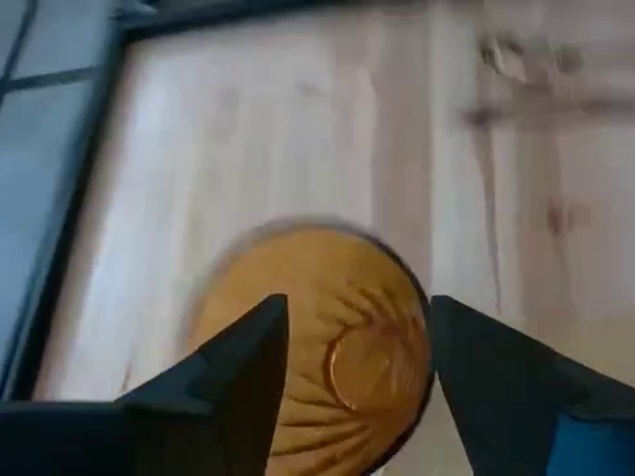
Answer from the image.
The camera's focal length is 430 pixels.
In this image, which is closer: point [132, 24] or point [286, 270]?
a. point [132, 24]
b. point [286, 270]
b. point [286, 270]

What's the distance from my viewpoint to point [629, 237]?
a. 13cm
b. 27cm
b. 27cm

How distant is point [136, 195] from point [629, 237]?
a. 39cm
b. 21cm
a. 39cm

